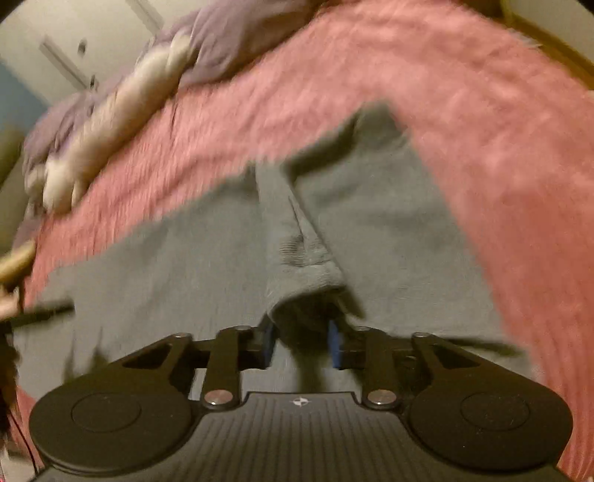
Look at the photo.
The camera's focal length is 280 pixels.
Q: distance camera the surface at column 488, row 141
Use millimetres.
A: Approximately 192 millimeters.
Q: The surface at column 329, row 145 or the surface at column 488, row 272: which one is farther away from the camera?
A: The surface at column 329, row 145.
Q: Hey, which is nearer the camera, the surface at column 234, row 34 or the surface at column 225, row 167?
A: The surface at column 225, row 167.
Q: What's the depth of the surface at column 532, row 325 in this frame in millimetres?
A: Approximately 130 millimeters.
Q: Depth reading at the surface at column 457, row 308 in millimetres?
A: Approximately 153 millimeters.
